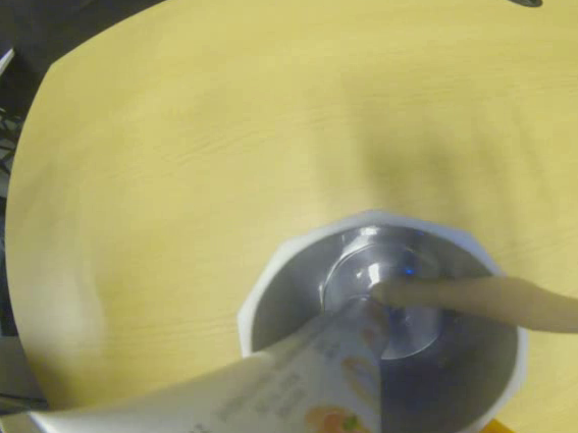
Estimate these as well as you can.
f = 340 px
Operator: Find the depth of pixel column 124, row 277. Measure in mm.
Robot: Approx. 222 mm.
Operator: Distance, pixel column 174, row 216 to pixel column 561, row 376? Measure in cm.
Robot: Approx. 28.7 cm.
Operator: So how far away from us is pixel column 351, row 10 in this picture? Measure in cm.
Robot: Approx. 22.9 cm.
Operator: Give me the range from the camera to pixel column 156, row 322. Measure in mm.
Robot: Approx. 208 mm.
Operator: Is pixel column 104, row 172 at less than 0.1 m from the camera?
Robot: No.
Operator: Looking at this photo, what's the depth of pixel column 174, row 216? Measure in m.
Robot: Approx. 0.220 m.
